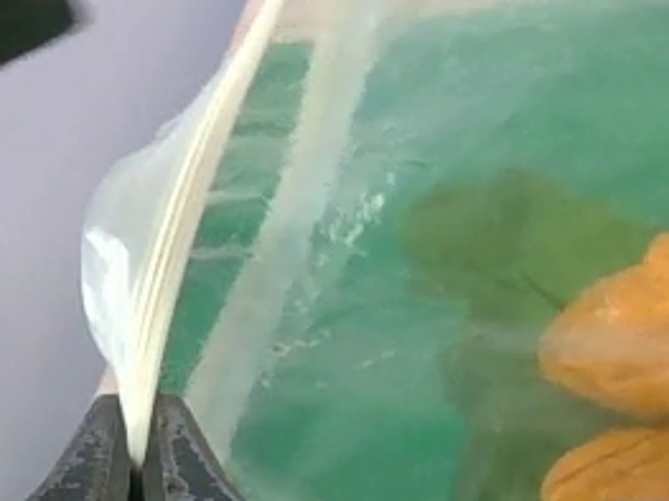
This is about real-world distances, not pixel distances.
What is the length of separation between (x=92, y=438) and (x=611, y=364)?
0.100 m

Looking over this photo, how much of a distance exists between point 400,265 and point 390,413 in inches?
0.97

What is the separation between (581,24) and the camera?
8.01 inches

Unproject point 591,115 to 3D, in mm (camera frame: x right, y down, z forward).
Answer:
(44, -23, 200)

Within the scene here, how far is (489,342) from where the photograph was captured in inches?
7.47

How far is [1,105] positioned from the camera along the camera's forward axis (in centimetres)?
83.6

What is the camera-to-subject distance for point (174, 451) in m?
0.117

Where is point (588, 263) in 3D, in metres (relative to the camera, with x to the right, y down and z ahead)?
(0.042, 0.002, 0.196)

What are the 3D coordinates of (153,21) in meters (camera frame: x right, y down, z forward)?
(-0.150, -0.189, 0.899)

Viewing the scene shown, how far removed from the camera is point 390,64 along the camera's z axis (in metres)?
0.191

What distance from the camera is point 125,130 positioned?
2.902 ft

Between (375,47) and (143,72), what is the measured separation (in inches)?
28.74

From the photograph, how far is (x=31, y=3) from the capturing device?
0.226 meters

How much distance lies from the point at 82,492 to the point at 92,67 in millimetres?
806

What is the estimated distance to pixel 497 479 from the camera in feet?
0.599

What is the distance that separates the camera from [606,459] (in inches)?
7.25
